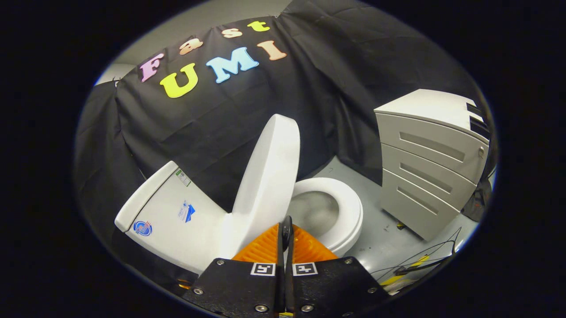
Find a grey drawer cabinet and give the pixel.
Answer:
(428, 164)

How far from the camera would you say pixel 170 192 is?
0.295 metres

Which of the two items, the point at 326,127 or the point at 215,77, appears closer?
the point at 215,77

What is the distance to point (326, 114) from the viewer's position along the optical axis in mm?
1181

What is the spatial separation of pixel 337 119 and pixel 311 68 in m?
0.589

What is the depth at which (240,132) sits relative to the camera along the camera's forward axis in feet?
3.309

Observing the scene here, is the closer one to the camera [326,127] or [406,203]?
[406,203]

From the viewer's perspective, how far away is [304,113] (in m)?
1.161

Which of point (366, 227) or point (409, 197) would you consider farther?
point (366, 227)

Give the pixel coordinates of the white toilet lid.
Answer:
(270, 170)

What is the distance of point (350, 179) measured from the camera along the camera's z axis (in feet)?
3.266

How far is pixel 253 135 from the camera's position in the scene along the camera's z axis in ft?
3.436

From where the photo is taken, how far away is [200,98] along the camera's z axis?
2.705ft

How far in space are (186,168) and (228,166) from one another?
33.8cm

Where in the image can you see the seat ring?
(349, 207)

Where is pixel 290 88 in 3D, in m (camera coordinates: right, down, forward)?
(0.025, -0.739, 1.055)

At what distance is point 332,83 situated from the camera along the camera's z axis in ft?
3.104

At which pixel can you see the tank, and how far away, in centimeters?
(173, 216), 25.6 centimeters

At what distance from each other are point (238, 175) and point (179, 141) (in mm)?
558

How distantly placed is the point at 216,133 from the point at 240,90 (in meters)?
0.419

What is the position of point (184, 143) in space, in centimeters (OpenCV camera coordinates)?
(-75.2, -18.1, 84.9)
